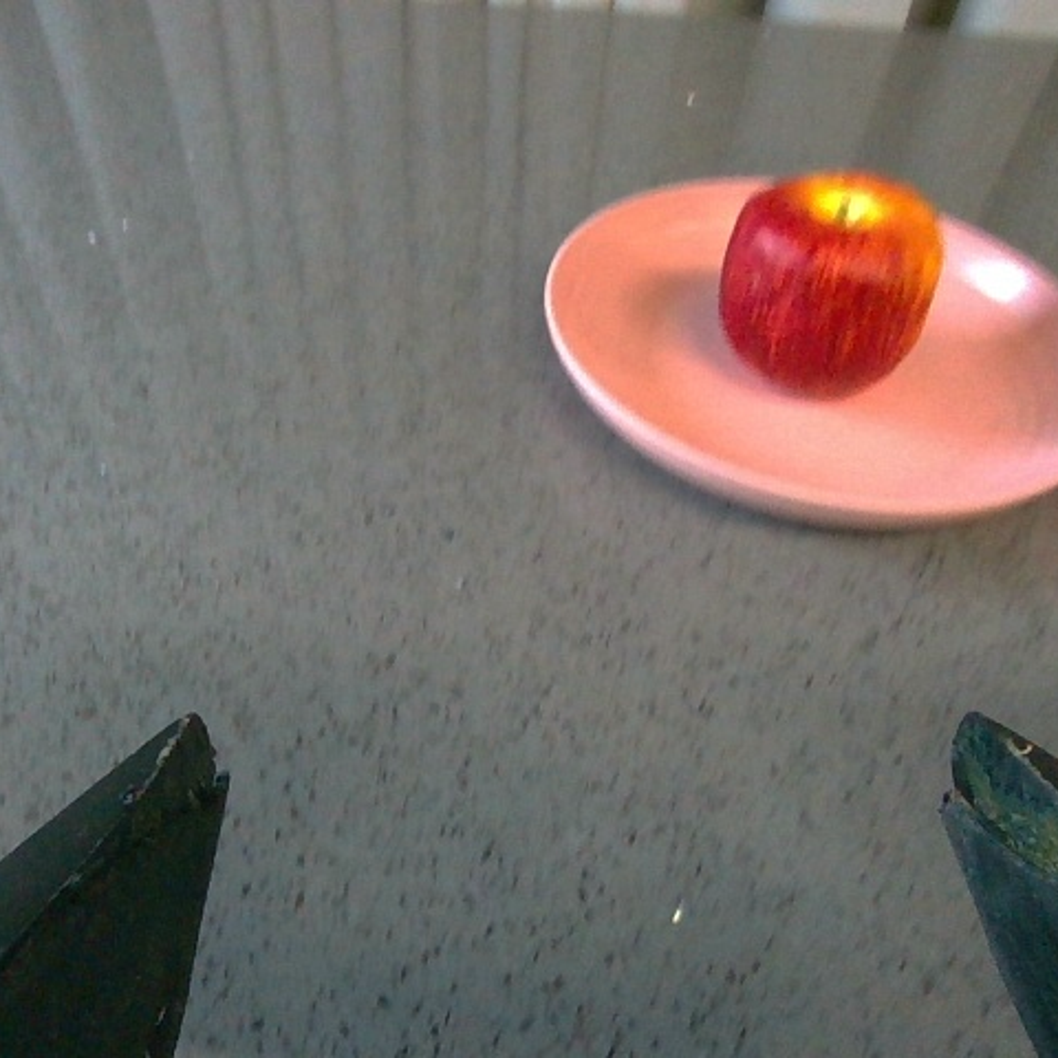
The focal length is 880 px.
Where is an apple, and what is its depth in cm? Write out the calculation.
Position in the image: (829, 274)
Opposite edges: (790, 391), (862, 173)
Size in the image = √((862 − 790)² + (391 − 173)²) = 230 px
Actual size ≈ 7.2 cm
Depth = focal length × actual size ÷ size in the image = 880 × 7.2 ÷ 230 = 27.5 cm
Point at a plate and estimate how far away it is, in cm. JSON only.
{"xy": [1001, 402], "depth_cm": 30.6}
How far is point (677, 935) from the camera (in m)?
0.194
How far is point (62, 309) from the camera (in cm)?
35.0
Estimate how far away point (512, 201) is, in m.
0.413
